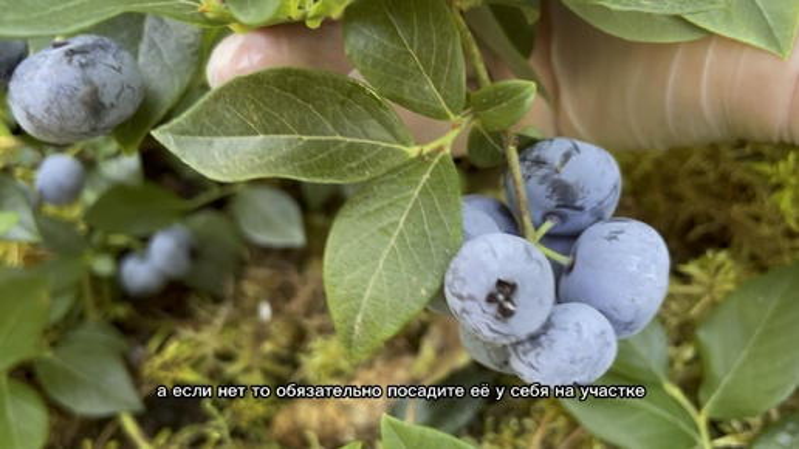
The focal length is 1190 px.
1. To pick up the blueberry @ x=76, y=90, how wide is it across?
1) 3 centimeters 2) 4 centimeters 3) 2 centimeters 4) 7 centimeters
3) 2 centimeters
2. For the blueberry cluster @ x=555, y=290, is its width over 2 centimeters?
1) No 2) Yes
2) Yes
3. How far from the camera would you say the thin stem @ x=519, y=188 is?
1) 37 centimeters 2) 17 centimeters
2) 17 centimeters
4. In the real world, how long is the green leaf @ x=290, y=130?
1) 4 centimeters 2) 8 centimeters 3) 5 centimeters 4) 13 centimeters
1) 4 centimeters
